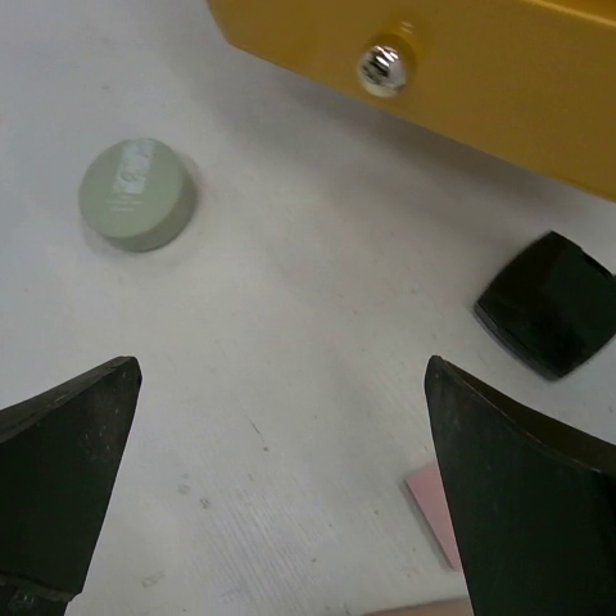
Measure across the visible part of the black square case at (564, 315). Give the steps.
Physical size: about 6.5 cm
Edges: (509, 263), (600, 348)
Size in the image = sqrt((600 - 509)^2 + (348 - 263)^2) = 125 px
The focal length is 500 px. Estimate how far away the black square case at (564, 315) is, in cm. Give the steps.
Distance from the camera = focal length * physical size / size in the image = 500 * 6.5 / 125 = 26.0 cm
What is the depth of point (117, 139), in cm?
38.7
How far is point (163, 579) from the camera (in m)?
0.289
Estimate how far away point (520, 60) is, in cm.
17.2
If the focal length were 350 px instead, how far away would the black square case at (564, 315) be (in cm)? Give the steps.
Distance from the camera = focal length * physical size / size in the image = 350 * 6.5 / 125 = 18.2 cm
